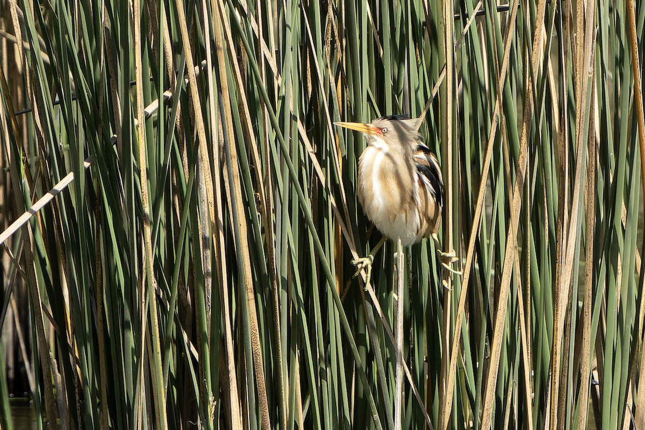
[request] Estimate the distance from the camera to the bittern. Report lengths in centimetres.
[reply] 125.8 centimeters
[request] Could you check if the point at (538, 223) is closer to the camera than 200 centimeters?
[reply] Yes
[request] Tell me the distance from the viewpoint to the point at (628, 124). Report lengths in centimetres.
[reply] 108.3 centimeters
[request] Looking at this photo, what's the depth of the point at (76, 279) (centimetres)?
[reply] 116.1 centimeters
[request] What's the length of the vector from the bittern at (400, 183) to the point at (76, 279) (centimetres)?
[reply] 38.1 centimeters
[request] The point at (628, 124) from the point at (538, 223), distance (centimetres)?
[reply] 13.9 centimeters
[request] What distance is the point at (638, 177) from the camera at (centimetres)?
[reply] 112.1 centimeters
